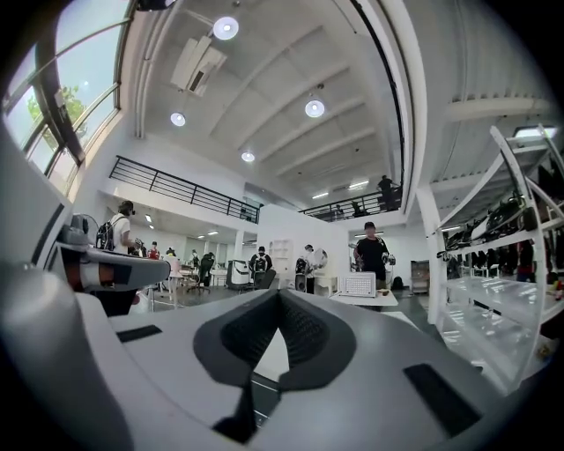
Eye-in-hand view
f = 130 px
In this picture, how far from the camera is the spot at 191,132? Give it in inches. About 167.9 in.
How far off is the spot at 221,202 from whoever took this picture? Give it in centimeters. About 515.0 cm.
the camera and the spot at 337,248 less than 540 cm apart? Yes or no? Yes.
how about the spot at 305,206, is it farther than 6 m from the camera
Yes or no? Yes.
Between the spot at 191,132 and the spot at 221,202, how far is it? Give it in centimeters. About 330.8 cm.
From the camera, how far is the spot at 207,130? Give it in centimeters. About 445.2 cm.
